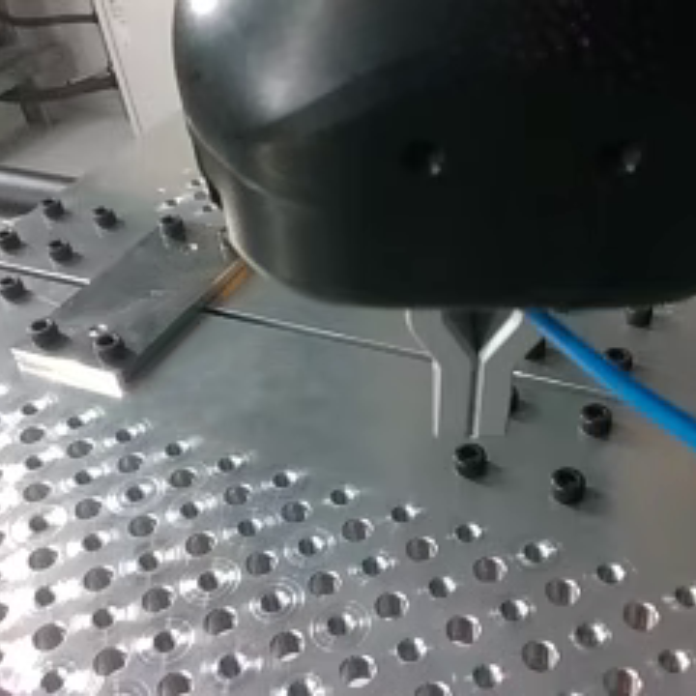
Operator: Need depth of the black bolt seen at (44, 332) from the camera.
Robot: 32.0 centimeters.
